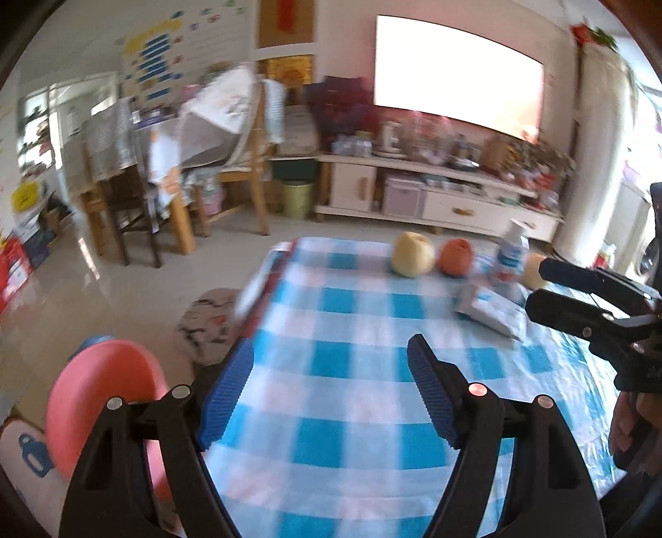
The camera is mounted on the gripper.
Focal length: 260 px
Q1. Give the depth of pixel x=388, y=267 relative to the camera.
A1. I'd say 48.4cm.

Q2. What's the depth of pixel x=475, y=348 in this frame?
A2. 32.7cm from the camera.

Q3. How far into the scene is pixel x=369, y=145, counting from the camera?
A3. Its depth is about 130.9cm.

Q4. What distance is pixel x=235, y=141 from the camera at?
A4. I'd estimate 114.7cm.

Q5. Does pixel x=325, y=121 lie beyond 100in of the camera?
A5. no

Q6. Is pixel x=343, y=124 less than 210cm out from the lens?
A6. yes

